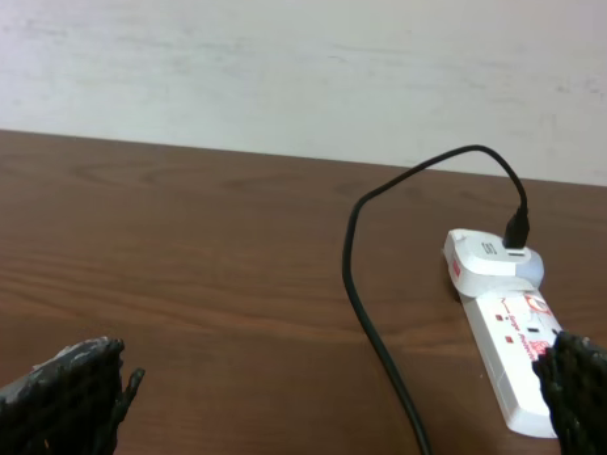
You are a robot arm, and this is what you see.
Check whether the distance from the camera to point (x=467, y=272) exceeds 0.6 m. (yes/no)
No.
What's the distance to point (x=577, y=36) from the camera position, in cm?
Roughly 49.1 cm.
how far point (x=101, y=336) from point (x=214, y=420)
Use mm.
Roughly 112 mm.
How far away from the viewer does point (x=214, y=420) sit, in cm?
Roughly 26.1 cm.
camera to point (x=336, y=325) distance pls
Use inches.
Roughly 13.2 in.
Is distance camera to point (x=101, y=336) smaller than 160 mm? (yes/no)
No.
